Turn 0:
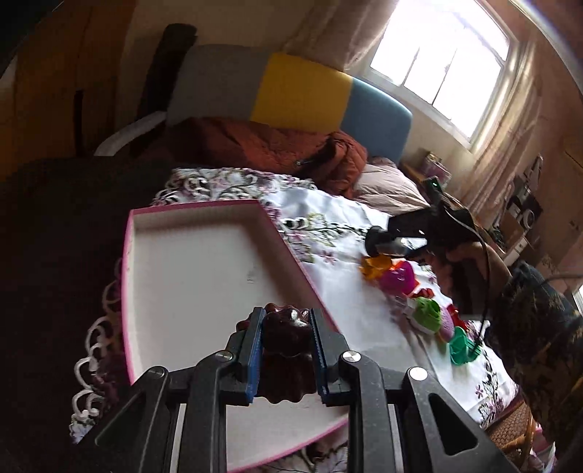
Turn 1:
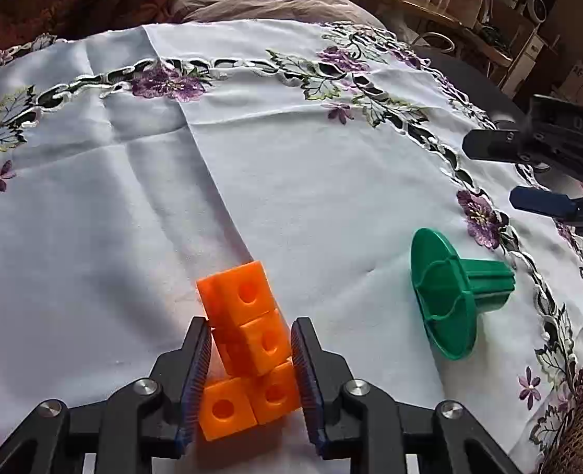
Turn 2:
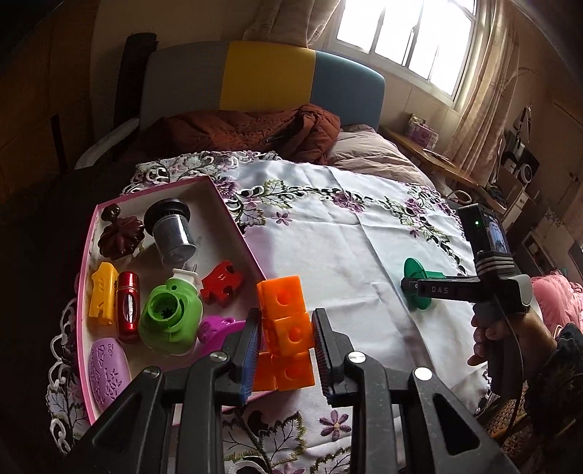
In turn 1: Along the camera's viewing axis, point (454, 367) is 15.6 centimetres out.
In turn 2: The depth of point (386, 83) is 97.2 centimetres.
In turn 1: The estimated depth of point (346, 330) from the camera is 15.3 centimetres.
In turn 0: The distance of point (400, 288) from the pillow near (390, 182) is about 55.0 centimetres.
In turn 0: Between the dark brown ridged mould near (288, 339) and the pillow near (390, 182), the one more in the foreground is the dark brown ridged mould.
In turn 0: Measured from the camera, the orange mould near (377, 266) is 33.1 centimetres away.
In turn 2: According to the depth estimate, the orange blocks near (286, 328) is 10.9 centimetres from the camera.
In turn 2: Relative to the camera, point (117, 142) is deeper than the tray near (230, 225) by 32.9 centimetres.
